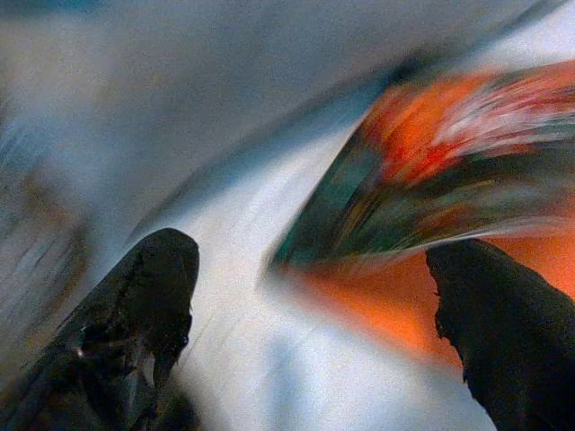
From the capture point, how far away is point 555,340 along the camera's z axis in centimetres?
6.1

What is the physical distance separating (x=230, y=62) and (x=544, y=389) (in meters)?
0.186

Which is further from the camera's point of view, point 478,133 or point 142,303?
point 478,133

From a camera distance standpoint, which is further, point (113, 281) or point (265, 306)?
point (265, 306)

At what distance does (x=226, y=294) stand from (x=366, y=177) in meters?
0.104

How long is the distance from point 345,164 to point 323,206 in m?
0.033

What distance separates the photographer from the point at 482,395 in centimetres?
7.6

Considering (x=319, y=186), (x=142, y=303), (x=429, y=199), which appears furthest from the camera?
(x=319, y=186)

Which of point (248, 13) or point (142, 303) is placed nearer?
point (142, 303)

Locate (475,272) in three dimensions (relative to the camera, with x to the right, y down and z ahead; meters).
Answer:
(0.043, 0.013, 0.082)

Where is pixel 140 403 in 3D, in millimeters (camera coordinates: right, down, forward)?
(-26, 34, 66)

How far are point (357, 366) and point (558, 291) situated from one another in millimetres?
115

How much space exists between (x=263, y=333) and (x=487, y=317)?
138 mm

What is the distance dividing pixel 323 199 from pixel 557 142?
107 millimetres

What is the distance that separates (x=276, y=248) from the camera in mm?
214

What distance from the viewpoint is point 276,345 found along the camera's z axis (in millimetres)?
190

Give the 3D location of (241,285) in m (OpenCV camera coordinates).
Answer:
(-0.026, 0.041, 0.214)

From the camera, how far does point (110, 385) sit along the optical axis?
6.0 centimetres

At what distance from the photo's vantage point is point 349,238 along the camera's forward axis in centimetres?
17.4

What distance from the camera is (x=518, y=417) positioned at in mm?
66

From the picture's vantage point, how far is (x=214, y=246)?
23.4cm

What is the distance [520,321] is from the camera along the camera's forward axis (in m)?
0.068

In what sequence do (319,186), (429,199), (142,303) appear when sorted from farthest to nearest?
(319,186), (429,199), (142,303)
